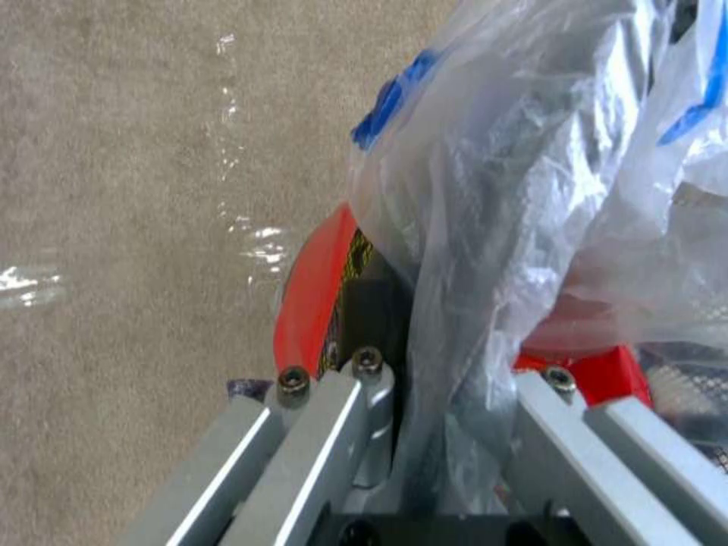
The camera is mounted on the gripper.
1. the depth at the surface at (26, 54)?
A: 35.9cm
B: 73.0cm
A
2. the depth at the surface at (34, 411)?
A: 33.4cm
B: 59.8cm
A
3. the depth at the surface at (184, 314)?
A: 58.4cm
B: 38.7cm
B
4. the depth at the surface at (265, 358)?
A: 76.1cm
B: 41.2cm
B
5. the depth at the surface at (200, 97)?
A: 42.0cm
B: 89.2cm
C: 19.7cm
D: 189.6cm
A
6. the depth at the surface at (238, 362)?
A: 71.7cm
B: 12.6cm
C: 22.4cm
D: 40.1cm
D
